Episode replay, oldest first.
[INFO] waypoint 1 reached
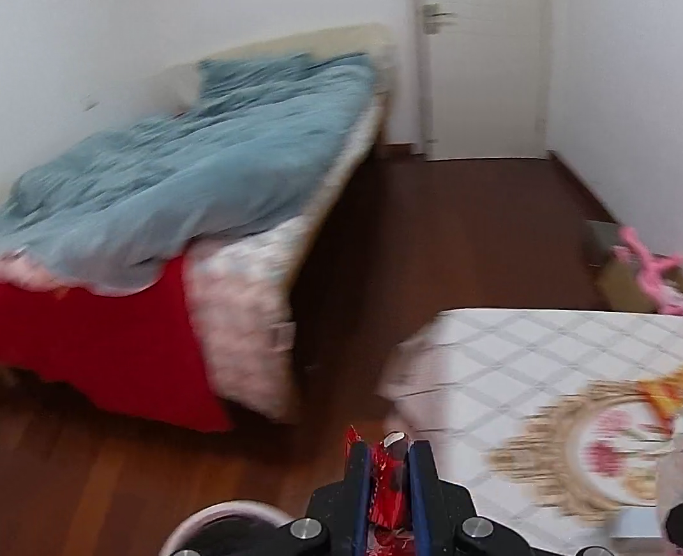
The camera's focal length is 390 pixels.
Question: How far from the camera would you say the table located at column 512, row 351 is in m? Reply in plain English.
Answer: From where the picture was taken, the table located at column 512, row 351 is about 0.474 m away.

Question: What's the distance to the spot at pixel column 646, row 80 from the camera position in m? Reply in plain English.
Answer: From the lens, the spot at pixel column 646, row 80 is about 1.075 m away.

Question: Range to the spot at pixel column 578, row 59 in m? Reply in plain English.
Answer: The estimated depth of the spot at pixel column 578, row 59 from the camera is 1.708 m.

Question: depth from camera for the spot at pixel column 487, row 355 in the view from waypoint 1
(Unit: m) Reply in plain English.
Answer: Along the camera's viewing axis, the spot at pixel column 487, row 355 in the view from waypoint 1 is 0.476 m out.

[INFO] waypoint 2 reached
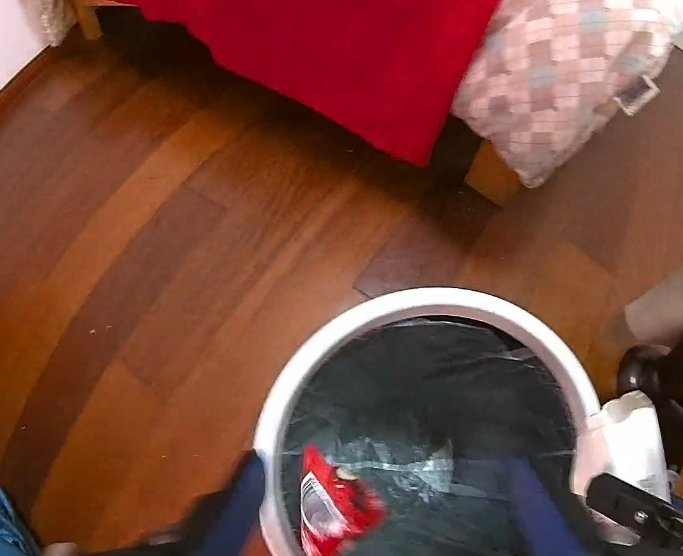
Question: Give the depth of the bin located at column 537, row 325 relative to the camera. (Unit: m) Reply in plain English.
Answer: The camera is separated from the bin located at column 537, row 325 by 0.253 m.

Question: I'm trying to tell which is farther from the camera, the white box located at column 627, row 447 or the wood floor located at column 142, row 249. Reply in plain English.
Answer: Checking the white box located at column 627, row 447 against the wood floor located at column 142, row 249, the farther from the camera turns out to be the wood floor.

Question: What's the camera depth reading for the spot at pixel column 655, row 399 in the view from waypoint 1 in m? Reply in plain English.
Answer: The estimated depth of the spot at pixel column 655, row 399 in the view from waypoint 1 from the camera is 0.346 m.

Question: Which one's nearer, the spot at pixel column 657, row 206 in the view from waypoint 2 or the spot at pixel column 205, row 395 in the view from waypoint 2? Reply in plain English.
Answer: Of the spot at pixel column 205, row 395 in the view from waypoint 2 and the spot at pixel column 657, row 206 in the view from waypoint 2, the one nearer the lens is the spot at pixel column 205, row 395 in the view from waypoint 2.

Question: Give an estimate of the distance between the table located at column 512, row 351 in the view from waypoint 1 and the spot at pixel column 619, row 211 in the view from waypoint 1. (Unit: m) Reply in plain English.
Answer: The estimated distance from the spot at pixel column 619, row 211 in the view from waypoint 1 to the table located at column 512, row 351 in the view from waypoint 1 is 1.486 m.

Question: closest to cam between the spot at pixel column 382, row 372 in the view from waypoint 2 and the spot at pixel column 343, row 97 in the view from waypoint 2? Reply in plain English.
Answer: Of the spot at pixel column 382, row 372 in the view from waypoint 2 and the spot at pixel column 343, row 97 in the view from waypoint 2, the shallower in depth is the spot at pixel column 382, row 372 in the view from waypoint 2.

